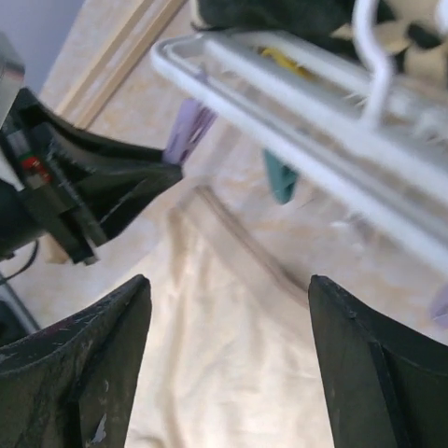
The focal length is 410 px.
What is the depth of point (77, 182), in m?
0.241
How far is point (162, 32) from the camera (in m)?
0.493
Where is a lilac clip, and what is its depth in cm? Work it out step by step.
Position in the image: (194, 116)
Edges: (174, 126), (199, 142)
Span in the image = √((199 - 174)² + (142 - 126)²) = 30 px
True span ≈ 2.3 cm
Distance = focal length · true span / span in the image = 410 · 2.3 / 30 = 31.4 cm
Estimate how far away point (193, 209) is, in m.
0.400
